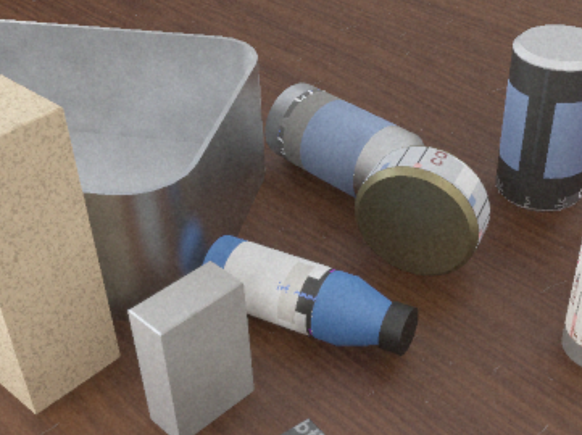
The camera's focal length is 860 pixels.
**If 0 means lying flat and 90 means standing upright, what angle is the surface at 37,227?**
90°.

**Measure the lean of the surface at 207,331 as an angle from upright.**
0°.

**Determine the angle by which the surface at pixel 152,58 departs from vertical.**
0°.

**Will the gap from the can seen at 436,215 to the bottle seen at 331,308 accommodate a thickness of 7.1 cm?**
No.

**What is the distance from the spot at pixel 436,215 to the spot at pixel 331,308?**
9.4 cm.

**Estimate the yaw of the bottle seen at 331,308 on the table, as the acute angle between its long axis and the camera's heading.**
59°.

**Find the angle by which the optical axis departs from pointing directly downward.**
54°.

